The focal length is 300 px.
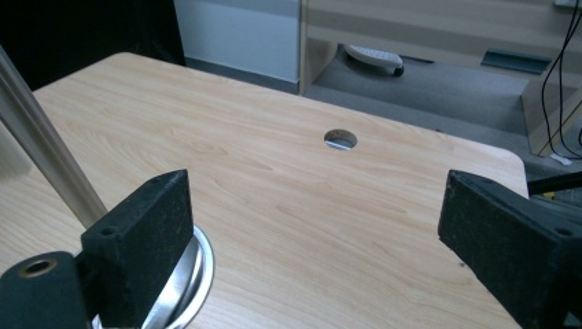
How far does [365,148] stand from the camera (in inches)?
17.17

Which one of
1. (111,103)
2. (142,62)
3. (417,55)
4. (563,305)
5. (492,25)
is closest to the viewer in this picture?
(563,305)

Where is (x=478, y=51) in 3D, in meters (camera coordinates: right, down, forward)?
(0.784, -0.474, 1.228)

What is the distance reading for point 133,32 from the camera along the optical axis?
1503mm

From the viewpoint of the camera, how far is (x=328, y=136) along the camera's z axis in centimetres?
46.4

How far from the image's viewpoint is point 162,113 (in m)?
0.49

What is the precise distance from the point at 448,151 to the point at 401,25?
3.509ft

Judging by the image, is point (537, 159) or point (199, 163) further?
point (537, 159)

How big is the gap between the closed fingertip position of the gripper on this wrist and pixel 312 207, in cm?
24.9

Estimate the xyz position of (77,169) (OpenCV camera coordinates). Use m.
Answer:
(-0.140, 0.003, 0.195)

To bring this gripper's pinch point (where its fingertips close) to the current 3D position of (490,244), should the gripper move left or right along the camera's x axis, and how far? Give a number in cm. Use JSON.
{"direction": "right", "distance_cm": 4.3}

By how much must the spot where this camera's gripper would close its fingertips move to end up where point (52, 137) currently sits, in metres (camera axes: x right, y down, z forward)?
(-0.149, -0.025, 0.062)

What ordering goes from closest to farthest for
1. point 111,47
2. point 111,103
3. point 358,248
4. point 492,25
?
1. point 358,248
2. point 111,103
3. point 492,25
4. point 111,47

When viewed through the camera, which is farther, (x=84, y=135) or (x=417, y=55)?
(x=417, y=55)

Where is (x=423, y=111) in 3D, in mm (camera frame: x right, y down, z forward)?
(727, -292, 1614)

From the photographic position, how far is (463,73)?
194.4 centimetres

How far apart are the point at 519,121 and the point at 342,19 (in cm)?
108.9

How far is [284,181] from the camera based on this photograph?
0.39 m

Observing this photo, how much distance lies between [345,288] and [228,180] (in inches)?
7.64

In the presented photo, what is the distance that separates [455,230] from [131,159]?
420 millimetres

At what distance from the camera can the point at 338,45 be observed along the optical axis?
2.13m

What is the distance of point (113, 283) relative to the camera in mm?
63

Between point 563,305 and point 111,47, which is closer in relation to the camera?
point 563,305

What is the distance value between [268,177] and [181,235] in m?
0.30

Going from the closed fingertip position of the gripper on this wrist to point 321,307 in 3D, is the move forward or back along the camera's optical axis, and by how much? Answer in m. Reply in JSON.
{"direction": "forward", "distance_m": 0.162}

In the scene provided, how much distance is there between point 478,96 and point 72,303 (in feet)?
6.86

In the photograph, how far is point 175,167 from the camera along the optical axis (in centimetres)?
40.2
